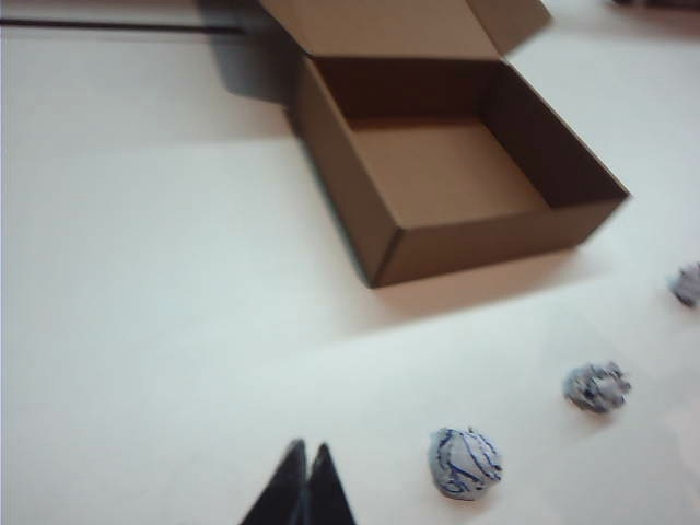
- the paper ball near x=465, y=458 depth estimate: 255mm.
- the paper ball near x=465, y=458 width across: 38mm.
